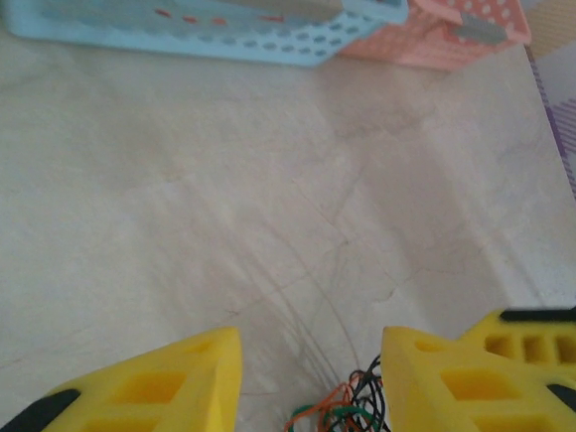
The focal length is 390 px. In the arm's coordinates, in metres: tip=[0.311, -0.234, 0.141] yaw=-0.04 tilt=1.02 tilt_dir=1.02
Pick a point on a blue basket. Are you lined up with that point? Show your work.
Blue basket: pixel (120, 4)
Where the gripper would land if it went straight down: (150, 351)
Error right in the picture ≈ -0.050 m
Error up in the picture ≈ 0.141 m
Picture right, in the arm's axes = (cos(yaw), sin(yaw)) = (cos(-0.04), sin(-0.04)) = (0.999, -0.040)
Picture up, in the arm's axes = (-sin(yaw), cos(yaw)) = (0.040, 0.999)
Move = error right × picture right + error up × picture up = -0.050 × (0.999, -0.040) + 0.141 × (0.040, 0.999) = (-0.044, 0.143) m
Goal = tip + move = (0.311, -0.234) + (-0.044, 0.143) = (0.267, -0.091) m
Length of the move = √((-0.044)² + 0.143²) = 0.150 m
Lined up (within 0.02 m)? 0.150 ≥ 0.02, so no
